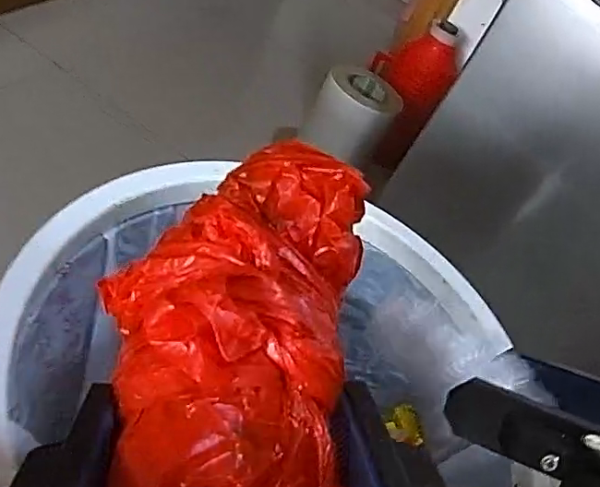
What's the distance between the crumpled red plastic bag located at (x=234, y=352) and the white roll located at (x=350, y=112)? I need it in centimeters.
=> 79.2 cm.
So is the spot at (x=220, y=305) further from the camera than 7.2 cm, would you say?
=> Yes.
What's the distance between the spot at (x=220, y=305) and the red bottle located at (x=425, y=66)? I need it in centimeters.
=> 99.0 cm.
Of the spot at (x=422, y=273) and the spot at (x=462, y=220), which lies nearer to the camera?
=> The spot at (x=422, y=273).
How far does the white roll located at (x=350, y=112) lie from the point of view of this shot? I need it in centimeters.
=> 85.6 cm.
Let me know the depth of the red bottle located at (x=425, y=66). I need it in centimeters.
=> 100.0 cm.
